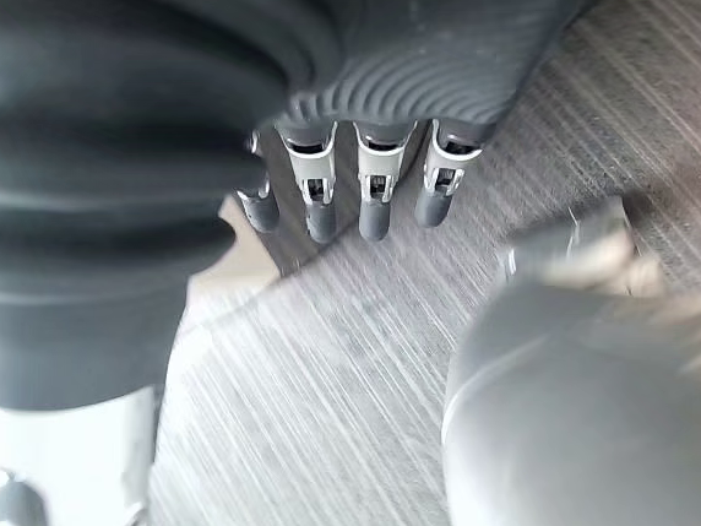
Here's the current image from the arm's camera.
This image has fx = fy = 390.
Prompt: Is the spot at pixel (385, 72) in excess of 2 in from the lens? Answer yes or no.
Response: yes

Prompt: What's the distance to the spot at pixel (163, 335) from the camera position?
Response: 6.7 cm

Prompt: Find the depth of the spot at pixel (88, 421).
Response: 6.0 cm

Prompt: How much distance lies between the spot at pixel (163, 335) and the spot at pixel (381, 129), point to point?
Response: 8.4 cm

